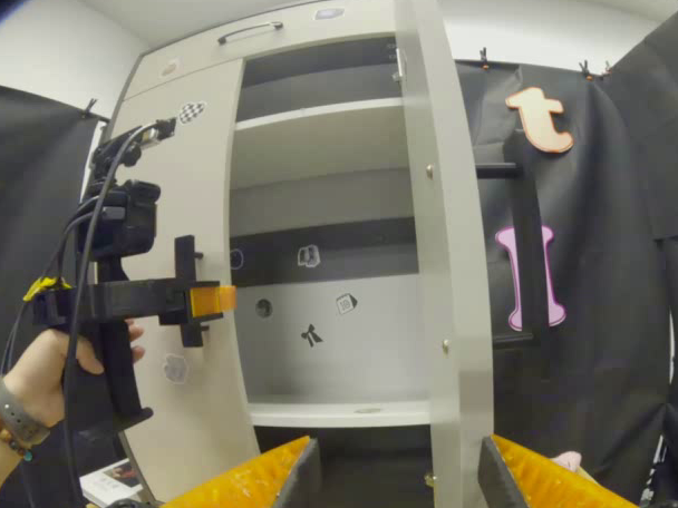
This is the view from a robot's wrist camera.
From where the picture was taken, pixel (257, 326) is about 26.9 in away.
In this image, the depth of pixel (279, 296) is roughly 26.8 in.
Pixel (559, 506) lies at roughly 2.5 in from the camera.
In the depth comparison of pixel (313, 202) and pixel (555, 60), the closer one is pixel (313, 202).
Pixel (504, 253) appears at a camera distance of 31.4 in.
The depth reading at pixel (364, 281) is 25.5 in.
